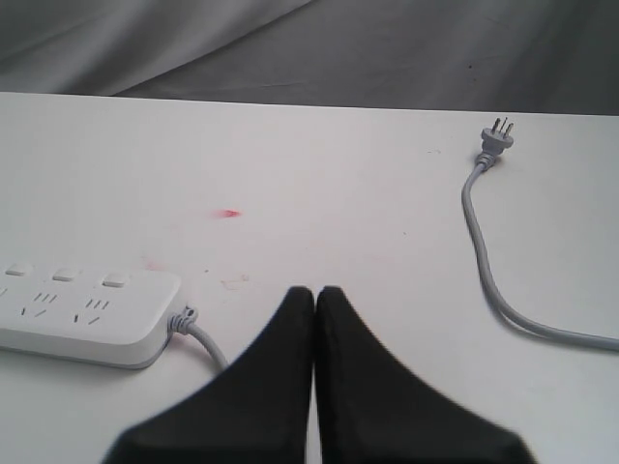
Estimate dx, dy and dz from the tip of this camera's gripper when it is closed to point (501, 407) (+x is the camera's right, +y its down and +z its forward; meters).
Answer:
(0.114, 0.084, 0.168)

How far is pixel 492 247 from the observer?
40.8cm

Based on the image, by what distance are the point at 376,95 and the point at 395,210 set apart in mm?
844

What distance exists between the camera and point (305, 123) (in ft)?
2.111

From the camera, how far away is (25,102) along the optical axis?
758 millimetres

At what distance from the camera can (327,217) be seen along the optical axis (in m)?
0.457

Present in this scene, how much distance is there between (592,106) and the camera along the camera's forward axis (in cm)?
115.1

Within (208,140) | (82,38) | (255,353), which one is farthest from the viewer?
(82,38)

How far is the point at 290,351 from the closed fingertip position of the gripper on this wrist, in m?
0.037

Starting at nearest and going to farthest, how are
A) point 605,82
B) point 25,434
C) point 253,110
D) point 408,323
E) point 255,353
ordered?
1. point 255,353
2. point 25,434
3. point 408,323
4. point 253,110
5. point 605,82

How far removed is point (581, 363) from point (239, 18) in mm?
1092

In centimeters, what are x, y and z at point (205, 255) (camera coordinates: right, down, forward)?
(-9.0, 3.9, 41.8)

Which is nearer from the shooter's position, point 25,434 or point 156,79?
point 25,434

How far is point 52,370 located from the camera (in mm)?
324

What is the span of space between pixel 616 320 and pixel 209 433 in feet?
1.203

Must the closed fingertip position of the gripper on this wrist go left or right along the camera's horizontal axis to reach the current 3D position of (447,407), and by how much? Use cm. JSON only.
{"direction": "right", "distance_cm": 1.7}

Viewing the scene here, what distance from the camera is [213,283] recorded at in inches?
15.28

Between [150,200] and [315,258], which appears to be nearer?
[315,258]

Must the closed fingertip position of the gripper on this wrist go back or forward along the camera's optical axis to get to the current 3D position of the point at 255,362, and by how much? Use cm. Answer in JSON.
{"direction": "back", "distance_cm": 4.0}

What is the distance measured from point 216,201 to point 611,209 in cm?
38.0

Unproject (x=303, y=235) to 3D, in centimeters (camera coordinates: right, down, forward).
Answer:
(-0.5, 2.2, 43.6)

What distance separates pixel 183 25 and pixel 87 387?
1.081 metres

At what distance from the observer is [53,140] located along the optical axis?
2.074ft

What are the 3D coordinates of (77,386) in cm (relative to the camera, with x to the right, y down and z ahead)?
(-15.0, 11.4, 31.3)

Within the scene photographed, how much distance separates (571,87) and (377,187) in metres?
0.884

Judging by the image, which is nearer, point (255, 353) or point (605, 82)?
point (255, 353)

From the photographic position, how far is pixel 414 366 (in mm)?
313
